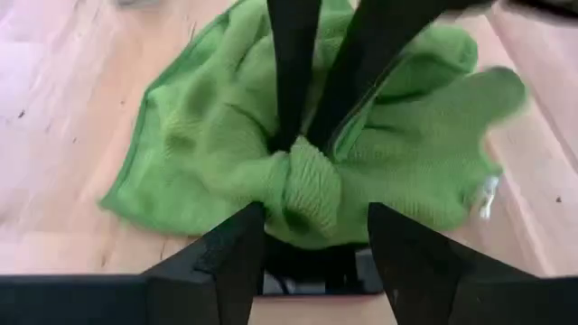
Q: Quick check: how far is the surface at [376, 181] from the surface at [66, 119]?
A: 18.4 cm
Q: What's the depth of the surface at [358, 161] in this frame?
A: 13.8 cm
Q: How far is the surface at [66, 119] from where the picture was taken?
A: 17.6 cm
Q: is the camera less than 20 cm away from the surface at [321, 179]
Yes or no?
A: yes
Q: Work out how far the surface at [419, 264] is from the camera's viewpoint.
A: 7.1 cm
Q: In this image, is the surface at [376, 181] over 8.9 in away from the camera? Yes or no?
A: no
